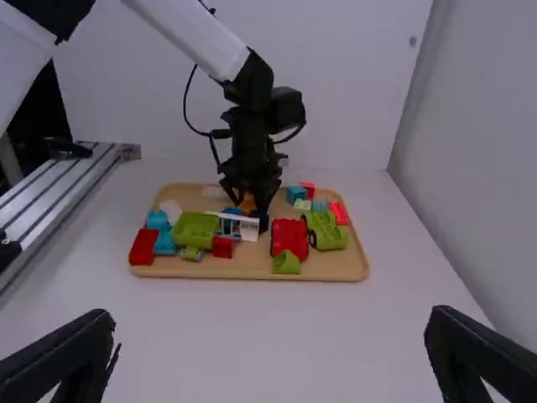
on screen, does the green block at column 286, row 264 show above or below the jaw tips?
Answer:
In the 2D image, the green block at column 286, row 264 is above the jaw tips.
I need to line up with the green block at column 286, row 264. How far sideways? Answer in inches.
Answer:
0.9 in to the right, roughly.
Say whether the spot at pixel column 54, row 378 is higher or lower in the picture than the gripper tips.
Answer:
The spot at pixel column 54, row 378 is lower in the picture.
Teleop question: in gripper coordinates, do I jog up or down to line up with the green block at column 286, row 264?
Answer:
Go down.
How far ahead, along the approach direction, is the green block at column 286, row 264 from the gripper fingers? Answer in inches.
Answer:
Around 13.3 in forward.
